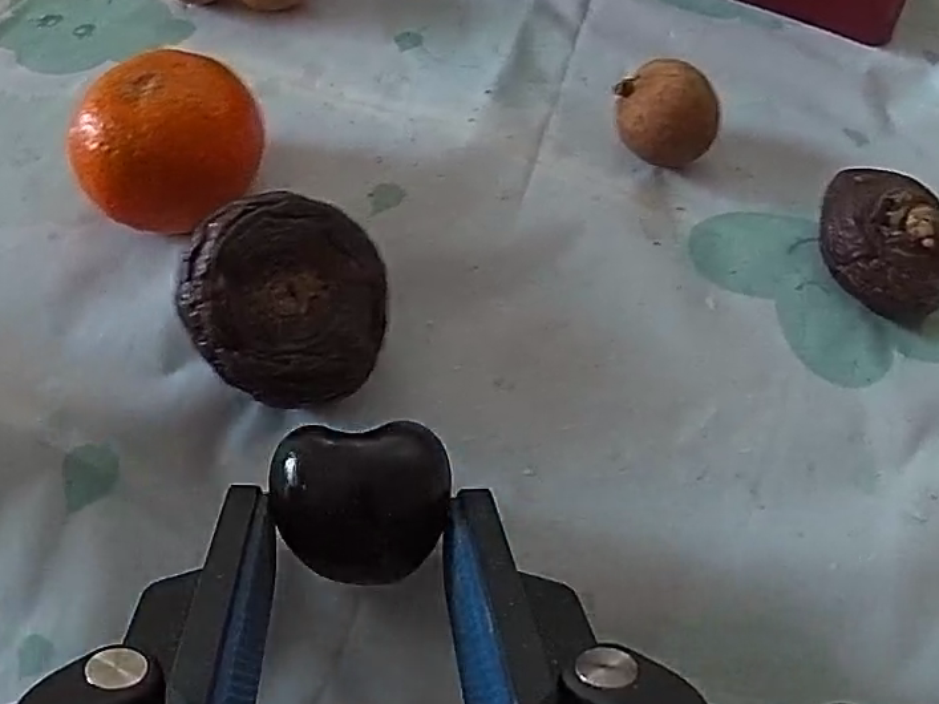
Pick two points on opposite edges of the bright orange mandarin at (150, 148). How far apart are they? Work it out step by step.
Actual size ≈ 4.0 cm
Opposite edges: (84, 196), (243, 83)
Apparent size = √((243 − 84)² + (196 − 83)²) = 195 px
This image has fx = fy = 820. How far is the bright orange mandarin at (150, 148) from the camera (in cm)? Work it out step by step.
Distance from the camera = focal length × actual size ÷ apparent size = 820 × 4.0 ÷ 195 = 16.8 cm
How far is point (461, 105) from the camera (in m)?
0.193
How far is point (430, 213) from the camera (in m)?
0.174
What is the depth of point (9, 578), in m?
0.131
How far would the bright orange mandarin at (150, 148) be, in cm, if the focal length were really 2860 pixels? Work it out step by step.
Distance from the camera = focal length × actual size ÷ apparent size = 2860 × 4.0 ÷ 195 = 58.7 cm
